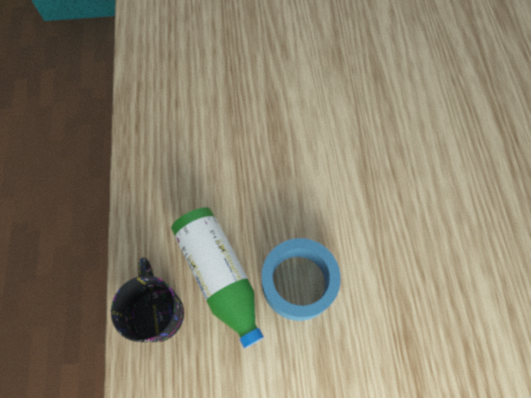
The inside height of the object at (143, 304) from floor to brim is 2.9 inches.
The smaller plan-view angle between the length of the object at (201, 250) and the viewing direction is 30°.
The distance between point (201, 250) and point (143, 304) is 4.7 inches.
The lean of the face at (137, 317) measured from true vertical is 90°.
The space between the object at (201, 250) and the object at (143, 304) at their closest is 1.2 inches.
